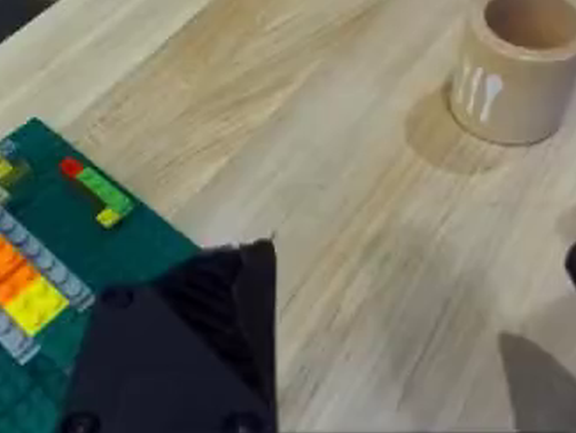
> Less than 20 cm between the lens and the spot at pixel (346, 80)? Answer yes or no.
no
> how far away is the spot at pixel (256, 236) from the camera in this shot
(in cm) Roughly is fine.
Roughly 31 cm from the viewpoint.
> Could you check which is nearer to the camera, the spot at pixel (449, 318) or the spot at pixel (316, 151)?
The spot at pixel (449, 318) is closer to the camera.
> So how far is the spot at pixel (449, 318) from the spot at pixel (316, 151), in cm? Roughly is fine.
Roughly 11 cm.
> Does the spot at pixel (280, 343) lie farther from the camera than the spot at pixel (20, 82)? Answer yes or no.
no
> The spot at pixel (45, 144) is how far from the camera, in cm? Roughly is fine.
That's 34 cm.
> how far is the spot at pixel (280, 343) from the spot at pixel (45, 144) in real life
(in cm) Roughly is fine.
Roughly 17 cm in a straight line.
> Kindly provide the distance between the spot at pixel (256, 236) and the spot at pixel (346, 80). (in cm) Roughly is fine.
Looks like 11 cm.
